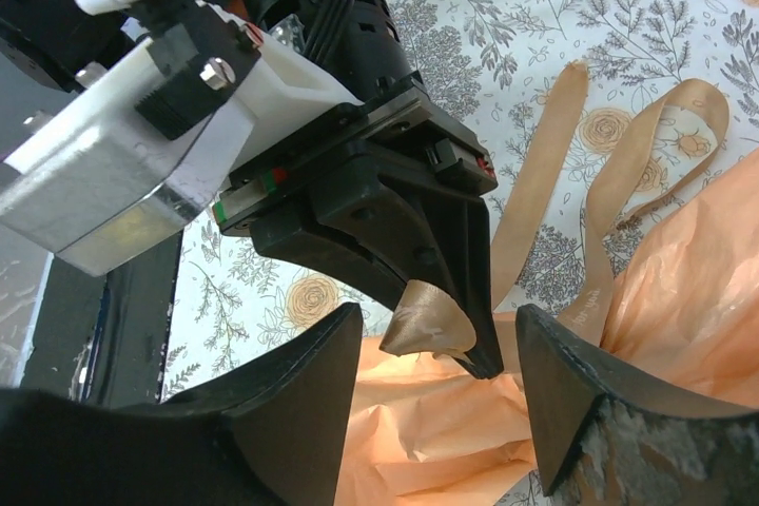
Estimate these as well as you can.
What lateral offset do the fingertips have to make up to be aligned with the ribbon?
Should be 0.002 m left.

